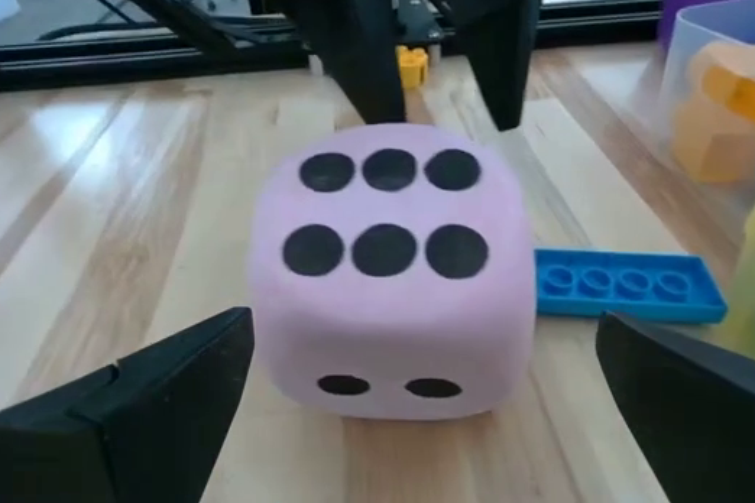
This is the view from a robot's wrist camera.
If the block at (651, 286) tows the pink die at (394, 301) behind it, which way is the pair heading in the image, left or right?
right
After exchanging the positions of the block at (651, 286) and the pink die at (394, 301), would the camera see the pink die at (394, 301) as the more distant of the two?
yes
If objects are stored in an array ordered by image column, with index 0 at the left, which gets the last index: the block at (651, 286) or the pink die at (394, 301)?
the block
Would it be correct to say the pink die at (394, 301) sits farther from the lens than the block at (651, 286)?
no
